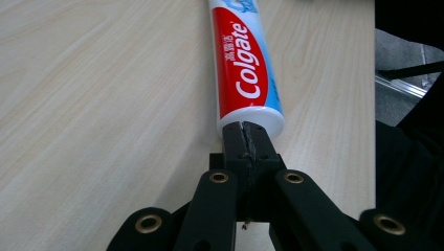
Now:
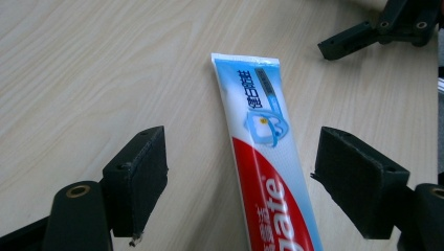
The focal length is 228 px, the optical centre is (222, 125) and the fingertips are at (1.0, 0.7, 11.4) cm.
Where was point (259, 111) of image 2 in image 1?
out of view
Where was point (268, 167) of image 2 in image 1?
[236, 18]
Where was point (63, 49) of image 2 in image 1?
out of view
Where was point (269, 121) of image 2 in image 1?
[242, 3]
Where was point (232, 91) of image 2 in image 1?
out of view
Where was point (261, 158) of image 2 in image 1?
[232, 13]
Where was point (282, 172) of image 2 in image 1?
[247, 22]
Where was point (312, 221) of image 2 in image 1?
[267, 55]
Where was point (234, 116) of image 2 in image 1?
out of view
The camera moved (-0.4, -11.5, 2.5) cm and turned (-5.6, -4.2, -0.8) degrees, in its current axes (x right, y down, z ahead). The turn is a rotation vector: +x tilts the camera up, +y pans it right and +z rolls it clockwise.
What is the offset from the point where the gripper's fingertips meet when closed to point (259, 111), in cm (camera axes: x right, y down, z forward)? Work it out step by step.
Match in image 1: out of view, so can't triangulate
Depth ~ 15.2 cm
Right of the camera = (x - centre x) * depth / focal length = (259 - 222) * 15.2 / 228 = 2.5 cm
Down from the camera = (y - centre y) * depth / focal length = (111 - 125) * 15.2 / 228 = -0.9 cm
Offset = (right, down, depth) - fingertips = (2.5, -0.9, 15.2) - (1.0, 0.7, 11.4) = (1.5, -1.6, 3.8) cm
Is that point where the fingertips would close? no
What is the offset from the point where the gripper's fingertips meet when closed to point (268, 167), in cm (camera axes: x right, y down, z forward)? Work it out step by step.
Match in image 1: (236, 18)
Lens distortion: small
With the camera's turn undone = (236, 18) rotated by (5.6, 4.2, 0.8) degrees = (256, -11)
Parallax in y = -11 - 167 = -178 px
Pixels from centre = -11 - 125 = -136 px
Depth = (focal length * move down - pixels from centre * move ahead) / parallax = (228 * (-11.5) - (-136) * 2.5) / (-178) = (-2622 - (-340)) / (-178) = -2282 / (-178) = 12.8 cm
Right of the camera = (x - centre x) * depth / focal length = (268 - 222) * 12.8 / 228 = 2.6 cm
Down from the camera = (y - centre y) * depth / focal length = (167 - 125) * 12.8 / 228 = 2.4 cm
Offset = (right, down, depth) - fingertips = (2.6, 2.4, 12.8) - (1.0, 0.7, 11.4) = (1.6, 1.7, 1.4) cm
Is that point where the fingertips would close? no
